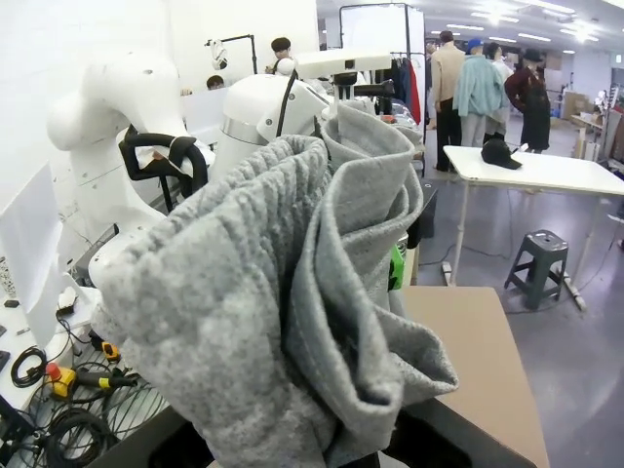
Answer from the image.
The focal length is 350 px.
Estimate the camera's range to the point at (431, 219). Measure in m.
about 2.832 meters
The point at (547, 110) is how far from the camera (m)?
about 2.982 meters
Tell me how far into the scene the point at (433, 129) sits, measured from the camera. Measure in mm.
about 4472 millimeters
